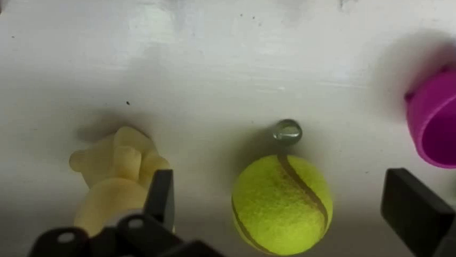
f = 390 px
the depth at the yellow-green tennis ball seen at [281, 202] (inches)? Roughly 8.9 in
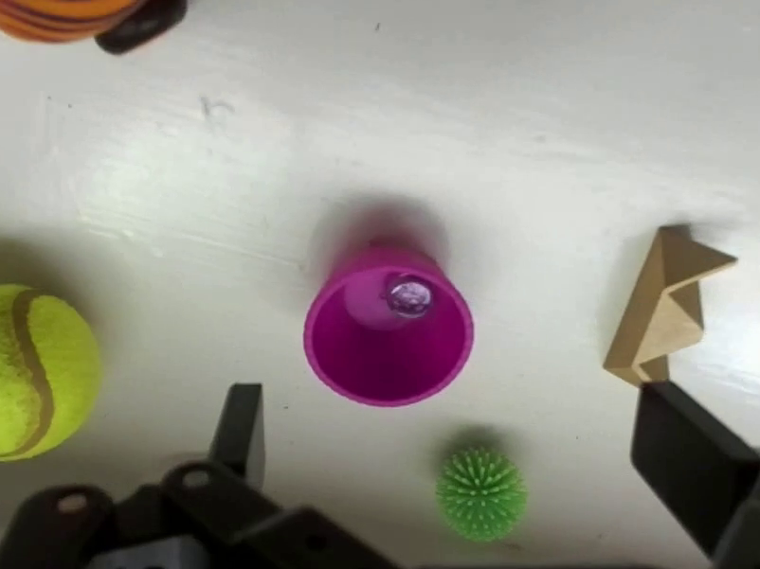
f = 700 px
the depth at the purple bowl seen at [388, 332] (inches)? Roughly 10.8 in
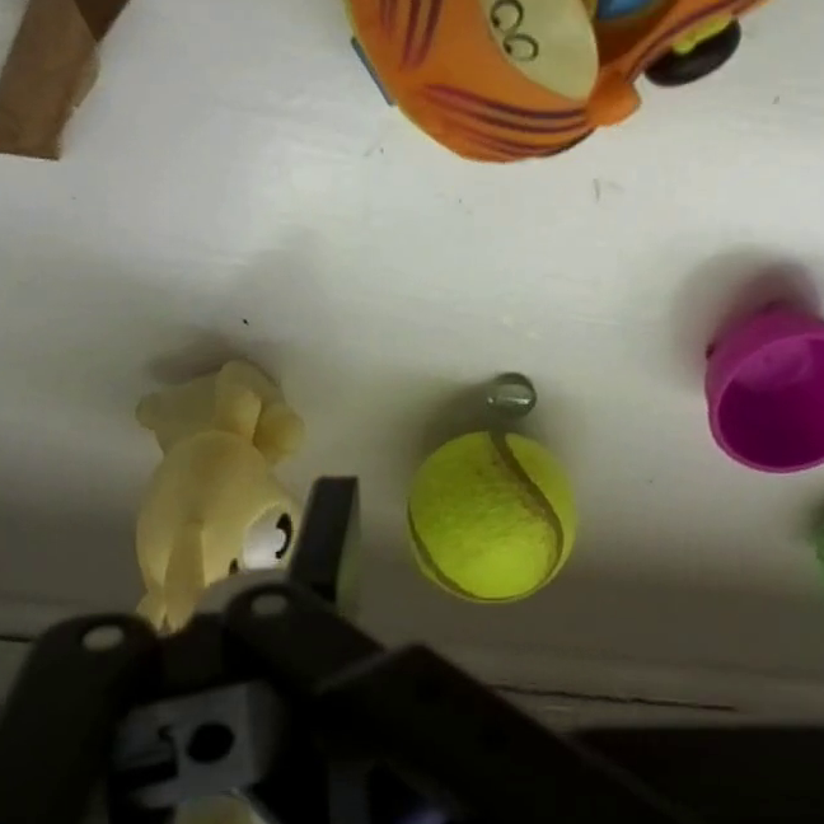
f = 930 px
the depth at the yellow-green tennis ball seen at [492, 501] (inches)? Roughly 12.8 in
